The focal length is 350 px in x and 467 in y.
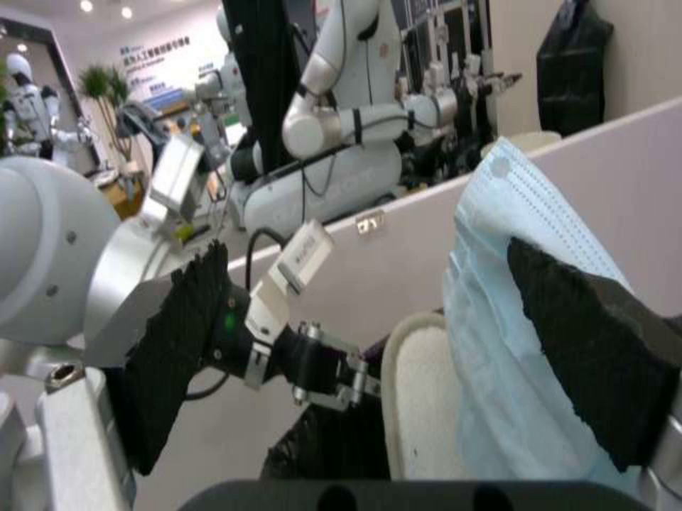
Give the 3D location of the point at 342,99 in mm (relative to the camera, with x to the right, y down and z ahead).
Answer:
(6, -324, 951)

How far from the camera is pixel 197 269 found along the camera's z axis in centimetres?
10.9

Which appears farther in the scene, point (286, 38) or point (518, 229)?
point (286, 38)

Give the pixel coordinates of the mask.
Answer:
[498,320]

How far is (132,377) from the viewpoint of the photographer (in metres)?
0.074

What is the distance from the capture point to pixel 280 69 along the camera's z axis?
1581mm

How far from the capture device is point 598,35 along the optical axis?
1.033 meters

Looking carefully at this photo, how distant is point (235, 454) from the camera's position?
584 millimetres

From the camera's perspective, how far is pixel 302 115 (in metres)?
0.854

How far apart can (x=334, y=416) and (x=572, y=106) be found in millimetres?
1276

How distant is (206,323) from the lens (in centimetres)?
11.3

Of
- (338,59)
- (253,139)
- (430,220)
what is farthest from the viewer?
(253,139)

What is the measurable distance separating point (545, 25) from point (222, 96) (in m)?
1.728

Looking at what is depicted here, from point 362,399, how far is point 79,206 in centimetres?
21.9

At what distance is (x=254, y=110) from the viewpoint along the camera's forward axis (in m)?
1.657

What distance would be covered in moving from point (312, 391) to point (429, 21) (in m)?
2.337

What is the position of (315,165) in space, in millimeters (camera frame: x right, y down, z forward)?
(-71, -195, 997)
